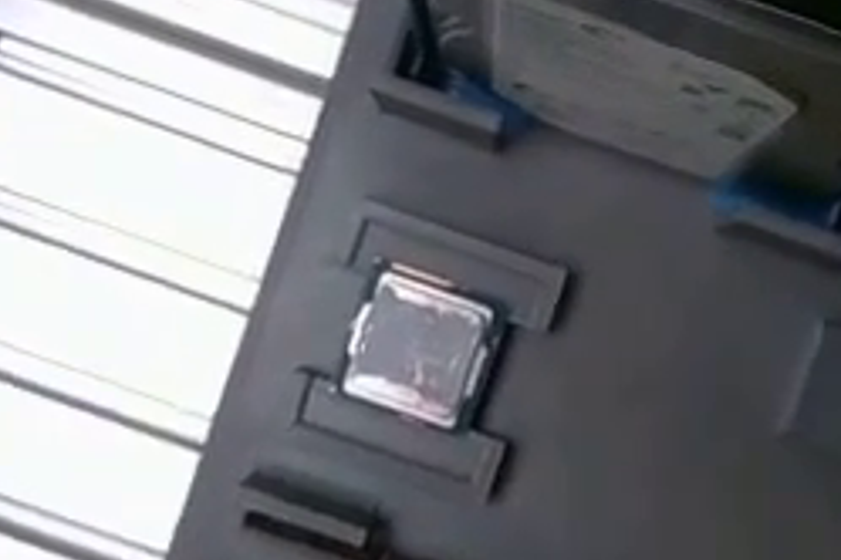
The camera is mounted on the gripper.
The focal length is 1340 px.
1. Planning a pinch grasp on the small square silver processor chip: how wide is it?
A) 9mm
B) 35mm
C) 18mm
B
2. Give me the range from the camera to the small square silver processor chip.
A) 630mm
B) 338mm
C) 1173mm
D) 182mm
B
